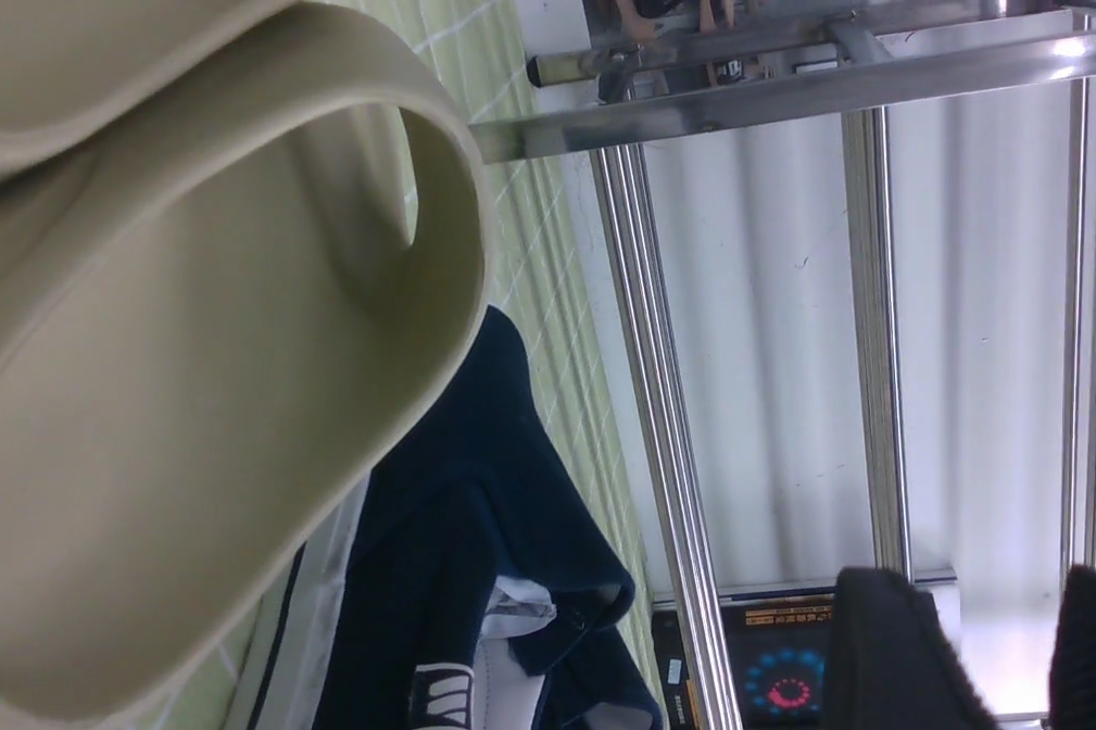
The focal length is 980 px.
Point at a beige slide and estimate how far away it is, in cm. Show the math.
Location: (191, 327)
Edge pixels: (20, 177), (273, 576)
Apparent span = sqrt((273 - 20)^2 + (576 - 177)^2) = 472 px
Physical span: about 11.7 cm
Distance from the camera = focal length * physical span / apparent span = 980 * 11.7 / 472 = 24.3 cm
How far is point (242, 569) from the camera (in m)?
0.26
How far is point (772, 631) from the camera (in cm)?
98.5
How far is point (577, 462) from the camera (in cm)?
75.9
